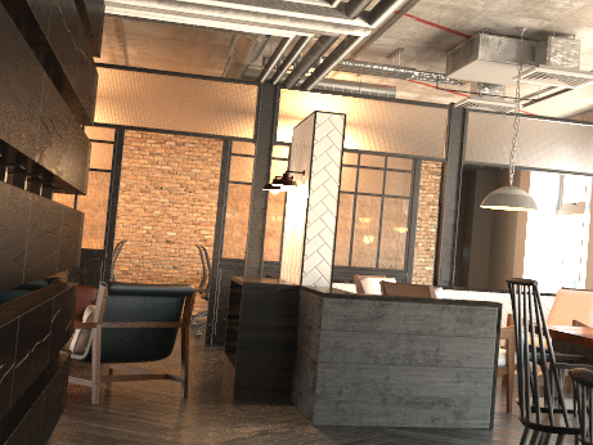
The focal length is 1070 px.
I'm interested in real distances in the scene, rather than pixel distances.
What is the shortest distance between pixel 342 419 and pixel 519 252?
8.98 metres

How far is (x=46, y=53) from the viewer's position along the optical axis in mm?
3877

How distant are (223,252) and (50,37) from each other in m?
8.36

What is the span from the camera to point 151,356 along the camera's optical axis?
7789 millimetres

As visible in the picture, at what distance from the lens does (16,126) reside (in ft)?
10.0

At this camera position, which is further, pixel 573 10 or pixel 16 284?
pixel 573 10

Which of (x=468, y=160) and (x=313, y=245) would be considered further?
(x=468, y=160)

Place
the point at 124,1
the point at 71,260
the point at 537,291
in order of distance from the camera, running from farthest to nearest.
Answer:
the point at 124,1 > the point at 71,260 > the point at 537,291

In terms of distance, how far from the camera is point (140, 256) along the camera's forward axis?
51.1ft

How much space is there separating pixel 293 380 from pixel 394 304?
1.30 metres

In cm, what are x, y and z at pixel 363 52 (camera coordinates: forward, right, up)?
(1077, 68, 171)

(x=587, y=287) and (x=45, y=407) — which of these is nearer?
(x=45, y=407)

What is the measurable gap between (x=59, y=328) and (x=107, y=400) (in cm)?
236

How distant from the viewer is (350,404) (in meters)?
6.83

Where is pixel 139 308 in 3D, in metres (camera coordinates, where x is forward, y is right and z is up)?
(7.62, -1.01, -0.57)

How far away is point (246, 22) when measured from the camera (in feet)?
26.4

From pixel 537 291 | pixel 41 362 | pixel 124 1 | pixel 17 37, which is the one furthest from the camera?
pixel 124 1

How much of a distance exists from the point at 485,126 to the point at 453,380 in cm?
494

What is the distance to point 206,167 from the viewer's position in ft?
51.5

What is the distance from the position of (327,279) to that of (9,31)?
5382 mm

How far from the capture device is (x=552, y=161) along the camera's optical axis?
11.4m

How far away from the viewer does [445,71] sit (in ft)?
33.9

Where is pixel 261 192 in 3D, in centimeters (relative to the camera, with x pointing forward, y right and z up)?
(1100, -31, 30)
